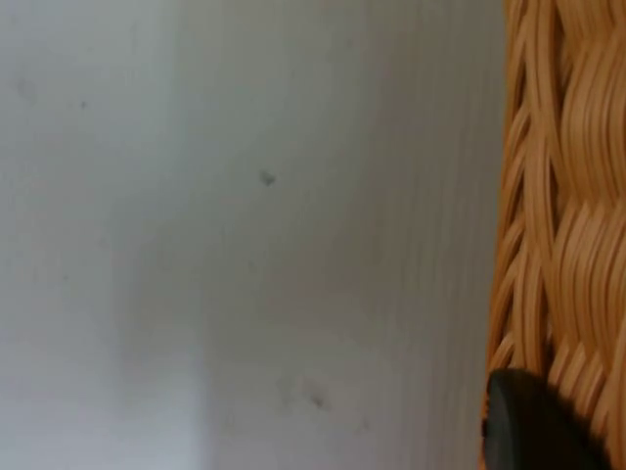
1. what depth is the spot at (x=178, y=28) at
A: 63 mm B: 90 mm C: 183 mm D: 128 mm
D
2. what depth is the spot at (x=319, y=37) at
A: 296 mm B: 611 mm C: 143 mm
C
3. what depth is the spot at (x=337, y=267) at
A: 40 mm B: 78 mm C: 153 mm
C
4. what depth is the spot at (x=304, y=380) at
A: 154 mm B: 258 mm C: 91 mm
A
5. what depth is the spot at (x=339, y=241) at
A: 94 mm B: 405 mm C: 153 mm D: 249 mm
C
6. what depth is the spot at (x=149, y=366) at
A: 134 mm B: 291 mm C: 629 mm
A
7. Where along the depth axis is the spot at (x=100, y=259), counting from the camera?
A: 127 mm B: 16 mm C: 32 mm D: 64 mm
A
